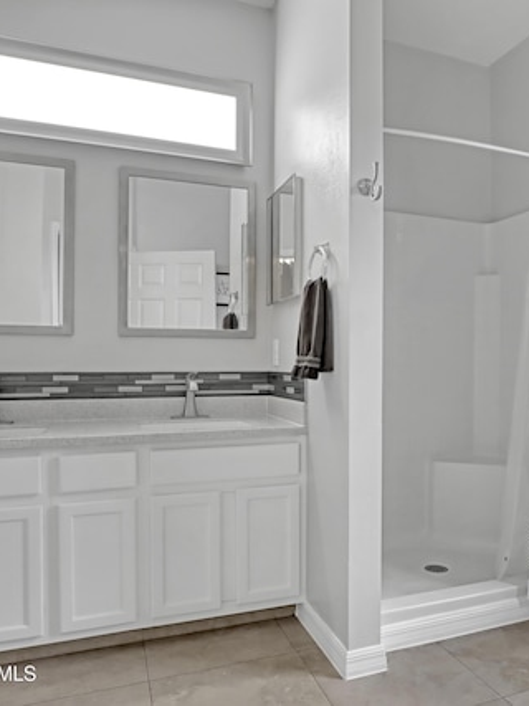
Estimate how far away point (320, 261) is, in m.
2.240
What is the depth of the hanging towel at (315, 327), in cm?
216.5
